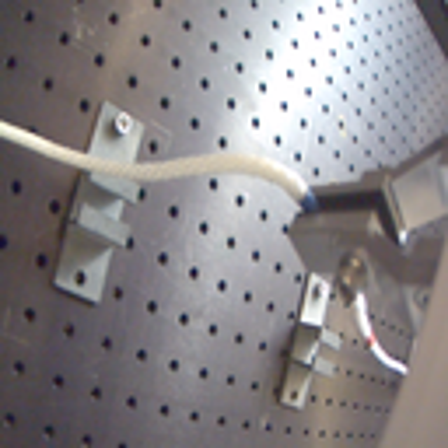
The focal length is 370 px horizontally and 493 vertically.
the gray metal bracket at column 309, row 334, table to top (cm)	3.0
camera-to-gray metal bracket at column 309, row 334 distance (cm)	29.7
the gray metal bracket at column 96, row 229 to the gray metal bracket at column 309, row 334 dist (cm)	19.1
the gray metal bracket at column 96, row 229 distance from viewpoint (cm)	18.1
